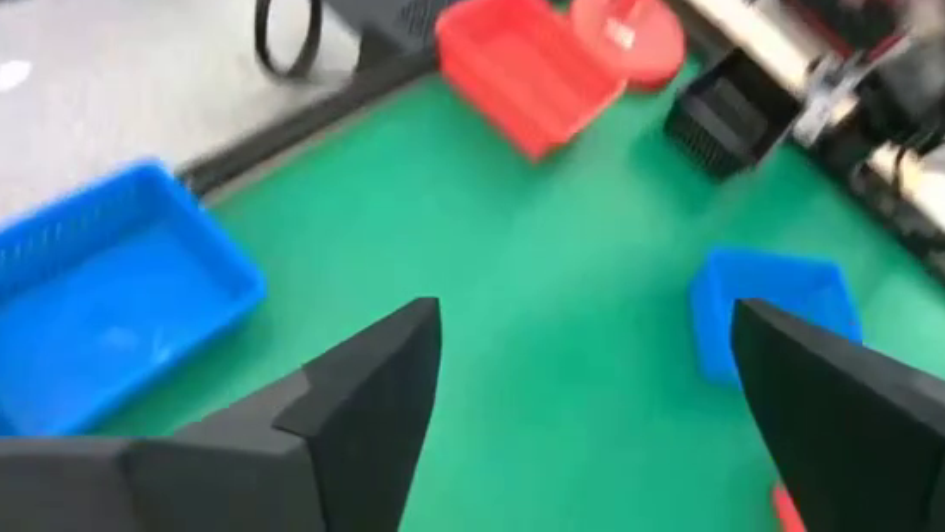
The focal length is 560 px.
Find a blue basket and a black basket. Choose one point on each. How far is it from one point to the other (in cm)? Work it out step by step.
Blue basket: pixel (121, 281), depth: about 35.3 cm
Black basket: pixel (735, 111), depth: about 65.1 cm
Difference in the image plane: about 52.7 cm
Depth difference = 65.1 - 35.3 = 29.8 cm
Total distance = sqrt(difference in the image plane^2 + depth difference^2) = sqrt(52.7^2 + 29.8^2) = 60.5 cm
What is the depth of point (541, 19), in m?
0.54
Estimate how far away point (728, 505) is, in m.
0.44
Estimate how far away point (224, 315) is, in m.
0.32
